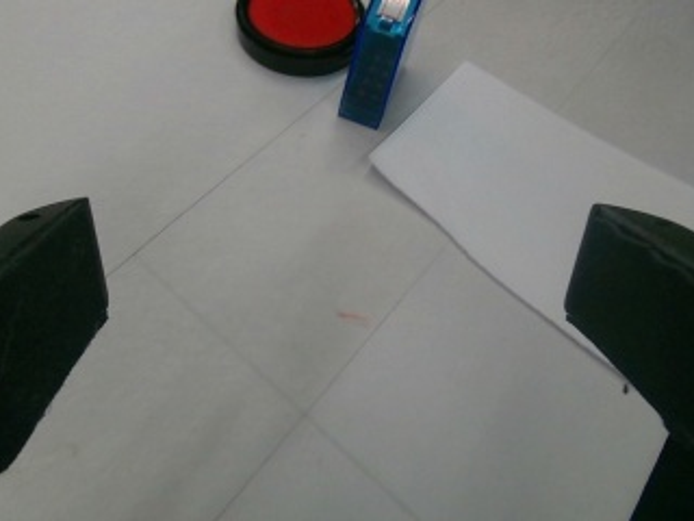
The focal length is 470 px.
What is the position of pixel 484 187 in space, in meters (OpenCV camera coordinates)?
(0.063, -0.033, 0.223)

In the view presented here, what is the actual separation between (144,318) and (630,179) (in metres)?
0.232

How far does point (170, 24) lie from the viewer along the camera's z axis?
23.8 cm

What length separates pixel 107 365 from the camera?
160mm

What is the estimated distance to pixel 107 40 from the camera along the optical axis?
0.745ft

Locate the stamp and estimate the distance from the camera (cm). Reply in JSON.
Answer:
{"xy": [376, 66], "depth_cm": 20.0}

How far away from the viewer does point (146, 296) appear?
17.4 centimetres

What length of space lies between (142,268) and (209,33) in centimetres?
13.7

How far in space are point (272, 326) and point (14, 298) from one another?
11.9 cm

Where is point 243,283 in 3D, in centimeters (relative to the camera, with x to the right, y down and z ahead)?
(-4.1, 0.9, 18.3)

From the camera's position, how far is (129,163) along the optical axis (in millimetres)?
198

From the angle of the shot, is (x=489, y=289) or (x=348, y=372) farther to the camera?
(x=489, y=289)

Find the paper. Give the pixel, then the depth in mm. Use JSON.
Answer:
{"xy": [549, 222], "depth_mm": 221}

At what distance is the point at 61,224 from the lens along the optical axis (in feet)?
0.238

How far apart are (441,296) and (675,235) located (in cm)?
11.9

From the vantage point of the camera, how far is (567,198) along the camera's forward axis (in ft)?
0.749

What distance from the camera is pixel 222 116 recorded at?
0.217 meters

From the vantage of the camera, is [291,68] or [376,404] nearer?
[376,404]

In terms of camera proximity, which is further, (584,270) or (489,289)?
(489,289)
